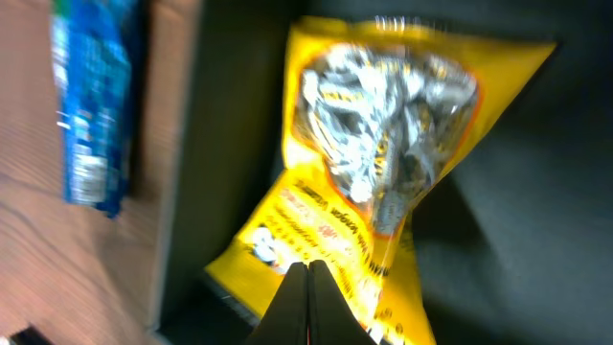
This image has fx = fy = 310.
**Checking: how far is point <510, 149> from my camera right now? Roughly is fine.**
14 cm

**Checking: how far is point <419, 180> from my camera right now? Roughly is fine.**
13 cm

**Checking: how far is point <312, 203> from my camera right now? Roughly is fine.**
16 cm

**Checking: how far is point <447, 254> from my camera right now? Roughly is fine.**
15 cm

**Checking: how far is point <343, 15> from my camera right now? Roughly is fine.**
16 cm

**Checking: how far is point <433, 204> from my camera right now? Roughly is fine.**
15 cm

